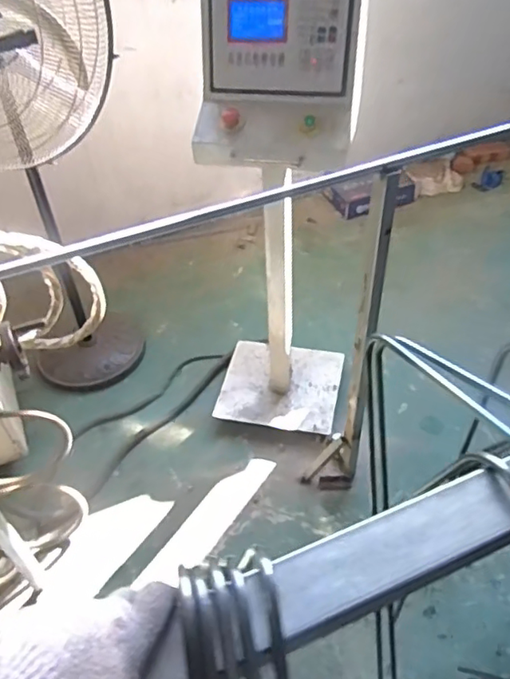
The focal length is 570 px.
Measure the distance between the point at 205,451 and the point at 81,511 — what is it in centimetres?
43.3

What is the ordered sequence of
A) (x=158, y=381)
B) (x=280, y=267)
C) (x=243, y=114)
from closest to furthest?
(x=243, y=114) → (x=280, y=267) → (x=158, y=381)

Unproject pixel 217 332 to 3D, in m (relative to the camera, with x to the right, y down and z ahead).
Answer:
(-0.159, -0.018, 2.365)

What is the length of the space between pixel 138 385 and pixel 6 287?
66.6 centimetres

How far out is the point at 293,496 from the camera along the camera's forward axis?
174.2 centimetres

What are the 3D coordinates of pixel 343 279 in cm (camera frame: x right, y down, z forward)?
(38.1, -24.7, 252.1)

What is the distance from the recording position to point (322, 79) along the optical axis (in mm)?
1314

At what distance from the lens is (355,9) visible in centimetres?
123.9

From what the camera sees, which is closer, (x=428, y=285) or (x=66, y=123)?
(x=66, y=123)

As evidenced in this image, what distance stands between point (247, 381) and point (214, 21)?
1083 millimetres

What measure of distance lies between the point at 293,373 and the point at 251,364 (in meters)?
0.158

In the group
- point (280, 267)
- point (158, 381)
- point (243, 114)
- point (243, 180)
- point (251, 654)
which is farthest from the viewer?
point (243, 180)

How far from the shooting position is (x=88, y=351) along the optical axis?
2156 mm

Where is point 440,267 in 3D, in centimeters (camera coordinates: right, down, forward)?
(83.9, -31.3, 265.9)

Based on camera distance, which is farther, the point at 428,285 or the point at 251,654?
the point at 428,285

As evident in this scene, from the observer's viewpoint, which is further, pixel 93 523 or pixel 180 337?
pixel 180 337

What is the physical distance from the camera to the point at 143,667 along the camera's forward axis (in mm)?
344

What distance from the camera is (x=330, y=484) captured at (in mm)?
1736

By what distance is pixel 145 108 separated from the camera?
2.369 m

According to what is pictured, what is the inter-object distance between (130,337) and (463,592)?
1.460 meters

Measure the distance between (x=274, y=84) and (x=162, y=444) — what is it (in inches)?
44.86

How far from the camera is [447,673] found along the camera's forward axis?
1351 millimetres

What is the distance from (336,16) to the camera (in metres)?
1.253
